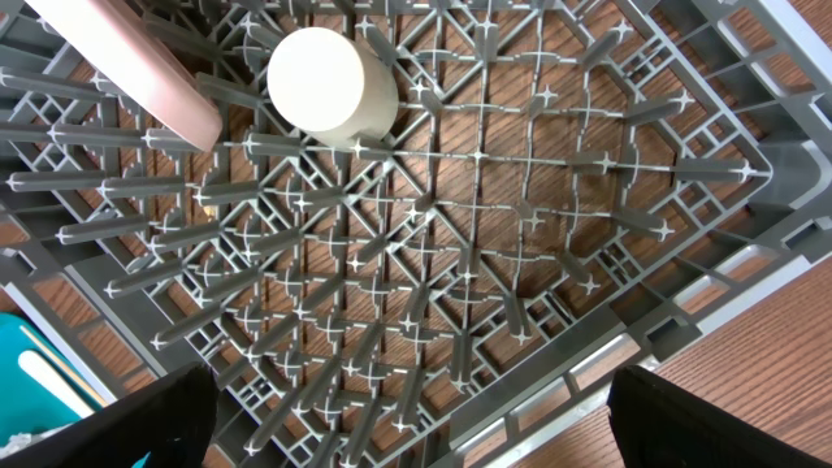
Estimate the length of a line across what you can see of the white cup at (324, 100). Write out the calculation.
True size ≈ 5.7 cm
Endpoints: (305, 132), (358, 47)
Apparent size = sqrt((358 - 305)^2 + (132 - 47)^2) = 100 px
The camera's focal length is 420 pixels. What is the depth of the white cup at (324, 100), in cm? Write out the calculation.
Depth = focal length * true size / apparent size = 420 * 5.7 / 100 = 23.9 cm
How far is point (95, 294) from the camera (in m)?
0.353
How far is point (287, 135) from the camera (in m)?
0.350
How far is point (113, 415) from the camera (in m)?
0.067
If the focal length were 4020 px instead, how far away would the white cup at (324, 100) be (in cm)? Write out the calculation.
Depth = focal length * true size / apparent size = 4020 * 5.7 / 100 = 229.1 cm
